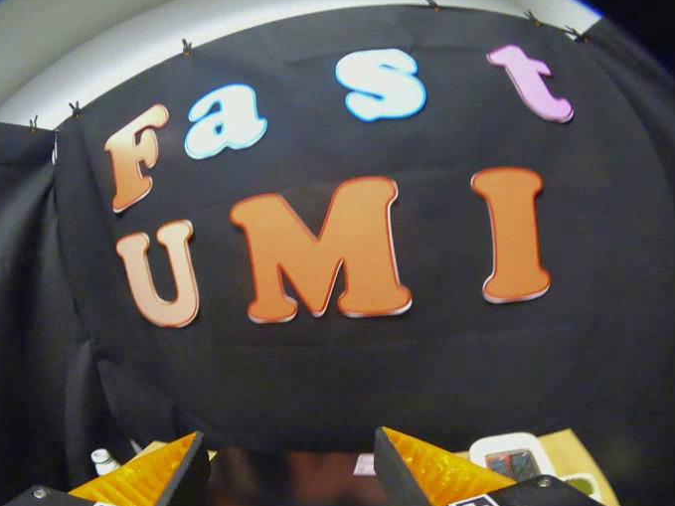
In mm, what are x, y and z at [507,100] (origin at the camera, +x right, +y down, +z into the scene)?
(391, -404, 576)

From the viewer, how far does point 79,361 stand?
2.448 ft

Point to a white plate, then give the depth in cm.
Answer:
(514, 456), 33.7 cm

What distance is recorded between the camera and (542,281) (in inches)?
22.46

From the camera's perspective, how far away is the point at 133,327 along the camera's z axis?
77.3 cm

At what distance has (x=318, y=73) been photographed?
64.2cm

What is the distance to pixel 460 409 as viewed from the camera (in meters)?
0.598

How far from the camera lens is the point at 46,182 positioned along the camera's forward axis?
799 mm

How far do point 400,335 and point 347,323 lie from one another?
0.111 m

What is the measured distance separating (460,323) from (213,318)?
0.550 m

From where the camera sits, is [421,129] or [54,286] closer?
[421,129]

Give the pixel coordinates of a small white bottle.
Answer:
(103, 459)

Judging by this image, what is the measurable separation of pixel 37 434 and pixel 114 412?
331 millimetres

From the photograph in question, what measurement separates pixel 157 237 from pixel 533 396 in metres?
1.003

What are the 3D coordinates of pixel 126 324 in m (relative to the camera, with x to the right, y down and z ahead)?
(-0.607, 0.220, 0.779)

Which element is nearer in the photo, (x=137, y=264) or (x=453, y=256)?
(x=453, y=256)

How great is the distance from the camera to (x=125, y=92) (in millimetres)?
755

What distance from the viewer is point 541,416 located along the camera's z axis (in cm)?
56.0
